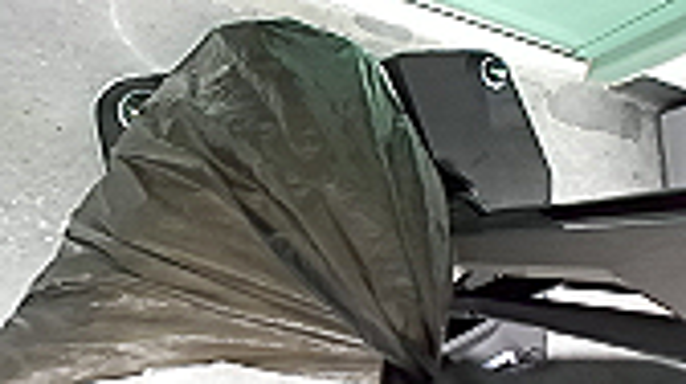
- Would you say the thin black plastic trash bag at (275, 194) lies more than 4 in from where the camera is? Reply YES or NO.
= YES
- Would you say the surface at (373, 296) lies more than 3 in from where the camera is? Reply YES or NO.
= YES
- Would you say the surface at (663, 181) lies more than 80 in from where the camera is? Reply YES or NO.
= NO
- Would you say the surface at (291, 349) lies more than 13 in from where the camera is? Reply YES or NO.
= NO
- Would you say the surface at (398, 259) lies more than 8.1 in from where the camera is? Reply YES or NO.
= NO
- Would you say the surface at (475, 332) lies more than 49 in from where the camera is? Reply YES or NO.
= NO
